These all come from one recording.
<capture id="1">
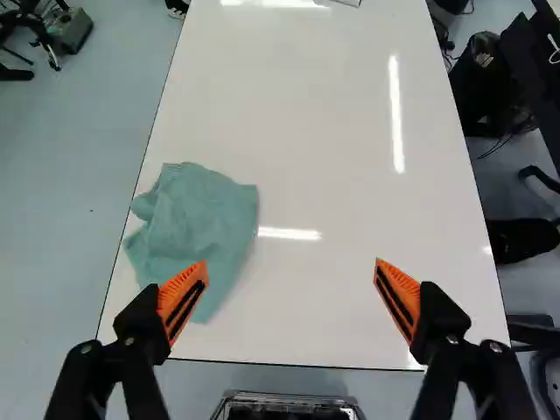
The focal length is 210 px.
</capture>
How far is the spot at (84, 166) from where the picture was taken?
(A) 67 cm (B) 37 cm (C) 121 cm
C
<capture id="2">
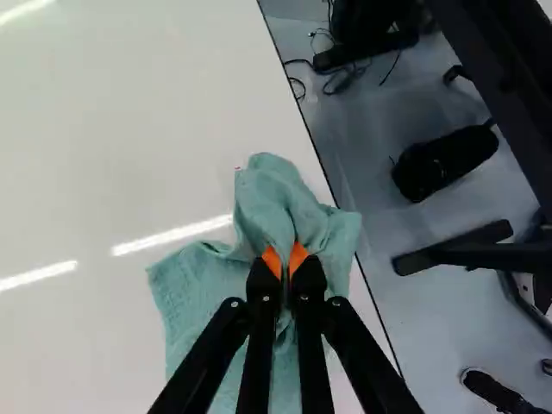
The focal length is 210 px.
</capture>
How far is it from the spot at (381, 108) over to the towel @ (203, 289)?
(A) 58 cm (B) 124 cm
B
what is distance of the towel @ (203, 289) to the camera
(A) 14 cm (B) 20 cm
B
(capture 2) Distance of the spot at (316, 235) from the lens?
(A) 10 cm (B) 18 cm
B
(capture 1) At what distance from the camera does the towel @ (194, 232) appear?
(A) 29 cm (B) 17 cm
A
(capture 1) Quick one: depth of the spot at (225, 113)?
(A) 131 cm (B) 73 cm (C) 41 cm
C
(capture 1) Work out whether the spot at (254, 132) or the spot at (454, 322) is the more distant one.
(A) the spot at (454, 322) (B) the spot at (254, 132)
B
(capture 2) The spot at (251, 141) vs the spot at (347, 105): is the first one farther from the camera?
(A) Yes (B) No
B
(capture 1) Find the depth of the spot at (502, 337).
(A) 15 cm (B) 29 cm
B
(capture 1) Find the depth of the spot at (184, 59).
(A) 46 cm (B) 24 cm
A
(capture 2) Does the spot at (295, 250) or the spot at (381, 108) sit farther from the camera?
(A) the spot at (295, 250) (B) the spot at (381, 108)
B
